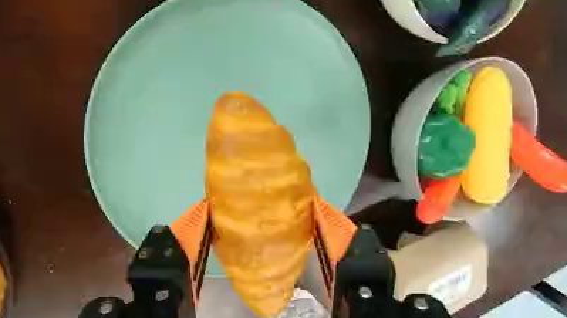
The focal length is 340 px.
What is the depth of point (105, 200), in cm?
26.3
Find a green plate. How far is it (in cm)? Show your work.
Position in the image: (225, 37)
Edges: (84, 133), (362, 80)
Span in pixels = √((362 - 84)² + (133 - 80)²) = 283 px
Actual span ≈ 24.0 cm
Depth = focal length × actual span / span in pixels = 340 × 24.0 / 283 = 28.8 cm
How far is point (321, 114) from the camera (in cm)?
32.5
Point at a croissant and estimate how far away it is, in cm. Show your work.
Position in the image: (259, 189)
Edges: (209, 205), (311, 205)
Span in pixels = 311 - 209 = 102 px
Actual span ≈ 5.4 cm
Depth = focal length × actual span / span in pixels = 340 × 5.4 / 102 = 18.0 cm
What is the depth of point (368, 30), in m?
0.332
